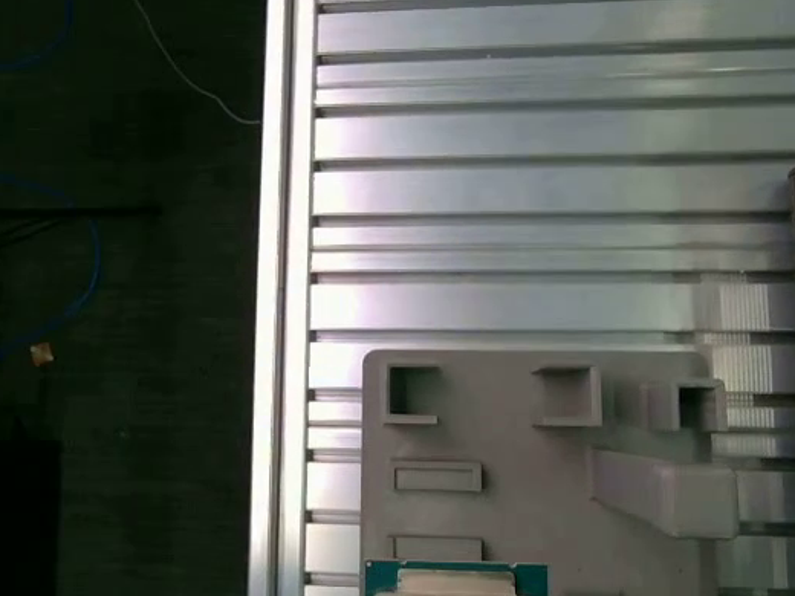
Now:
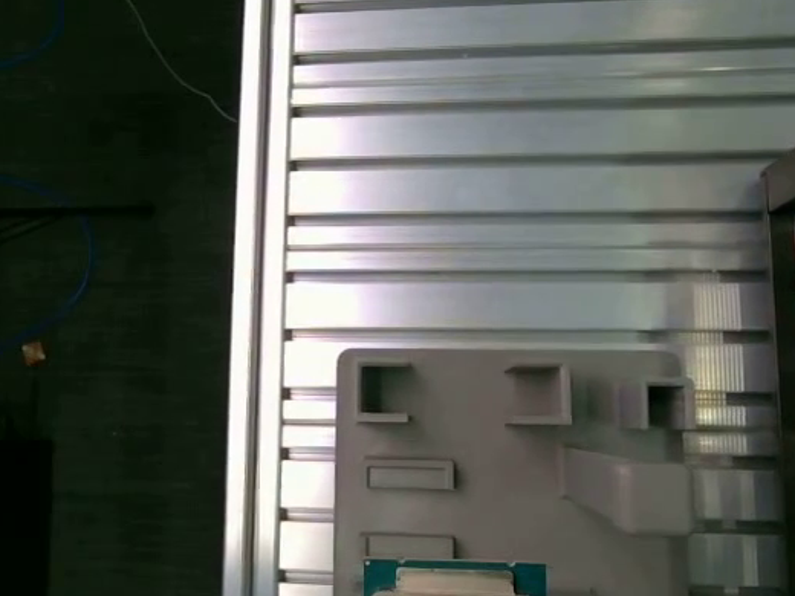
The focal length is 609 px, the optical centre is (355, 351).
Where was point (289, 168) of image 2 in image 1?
[313, 169]
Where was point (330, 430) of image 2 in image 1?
[356, 431]
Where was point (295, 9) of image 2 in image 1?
[318, 10]
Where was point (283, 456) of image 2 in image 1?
[308, 457]
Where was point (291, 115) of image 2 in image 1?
[314, 116]
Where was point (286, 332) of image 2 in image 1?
[311, 333]
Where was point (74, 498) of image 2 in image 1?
[82, 500]
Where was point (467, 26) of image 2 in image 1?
[491, 27]
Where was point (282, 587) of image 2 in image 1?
[307, 589]
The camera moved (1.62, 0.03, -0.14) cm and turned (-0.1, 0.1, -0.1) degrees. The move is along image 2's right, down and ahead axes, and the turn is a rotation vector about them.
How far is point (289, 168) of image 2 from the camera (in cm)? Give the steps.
In image 1: (313, 169)
Lens distortion: small
Without the rotation = (313, 169) rotated by (0.1, -0.1, 0.1) degrees = (312, 168)
Shift in x = 312 - 289 = 23 px
Pixels from centre = 312 - 355 = -43 px
Depth = (focal length × move right - pixels from centre × move ahead) / shift = (609 × 1.62 - (-43) × (-0.14)) / 23 = (986.58 - 6.02) / 23 = 980.56 / 23 = 42.6 cm
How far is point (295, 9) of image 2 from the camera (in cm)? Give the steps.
In image 1: (318, 10)
Lens distortion: small
Without the rotation = (318, 10) rotated by (0.1, -0.1, 0.1) degrees = (317, 9)
Shift in x = 317 - 295 = 22 px
Pixels from centre = 317 - 355 = -38 px
Depth = (focal length × move right - pixels from centre × move ahead) / shift = (609 × 1.62 - (-38) × (-0.14)) / 22 = (986.58 - 5.32) / 22 = 981.26 / 22 = 44.6 cm
